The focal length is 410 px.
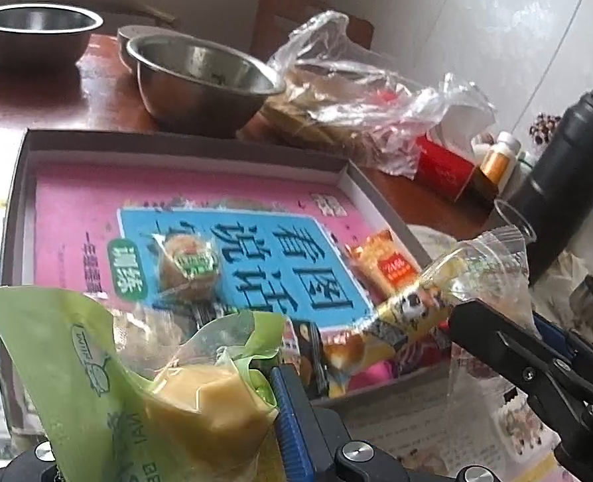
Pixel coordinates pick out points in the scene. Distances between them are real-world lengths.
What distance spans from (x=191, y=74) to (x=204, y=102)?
0.319 feet

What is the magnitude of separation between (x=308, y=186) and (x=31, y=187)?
247 mm

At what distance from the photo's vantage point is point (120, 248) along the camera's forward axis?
0.772 ft

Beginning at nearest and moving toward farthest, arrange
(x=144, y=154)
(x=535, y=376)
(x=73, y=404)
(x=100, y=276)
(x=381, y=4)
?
(x=73, y=404) < (x=535, y=376) < (x=100, y=276) < (x=144, y=154) < (x=381, y=4)

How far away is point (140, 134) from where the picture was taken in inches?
11.43

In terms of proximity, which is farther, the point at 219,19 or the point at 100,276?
the point at 219,19

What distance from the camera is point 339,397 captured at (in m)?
0.189

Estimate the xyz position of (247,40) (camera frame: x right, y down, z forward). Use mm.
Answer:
(-142, -709, 1322)

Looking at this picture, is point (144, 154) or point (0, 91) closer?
point (144, 154)

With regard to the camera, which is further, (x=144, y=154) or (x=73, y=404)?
(x=144, y=154)

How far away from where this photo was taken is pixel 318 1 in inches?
45.69

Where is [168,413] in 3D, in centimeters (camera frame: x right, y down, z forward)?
(-2.9, 4.0, 8.6)

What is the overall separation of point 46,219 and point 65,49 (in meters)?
0.287

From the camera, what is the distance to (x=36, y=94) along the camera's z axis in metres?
0.357

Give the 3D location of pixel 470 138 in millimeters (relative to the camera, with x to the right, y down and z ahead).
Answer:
(262, -150, 555)

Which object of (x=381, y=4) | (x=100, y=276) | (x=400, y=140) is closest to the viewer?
(x=100, y=276)

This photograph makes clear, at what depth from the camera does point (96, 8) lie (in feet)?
3.338

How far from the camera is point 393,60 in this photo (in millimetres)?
1204

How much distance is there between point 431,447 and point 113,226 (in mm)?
256

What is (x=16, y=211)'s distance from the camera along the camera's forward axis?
0.650 feet

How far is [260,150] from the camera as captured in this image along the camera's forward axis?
0.356 m

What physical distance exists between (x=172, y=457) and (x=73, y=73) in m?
0.494

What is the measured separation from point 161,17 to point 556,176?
3.769ft
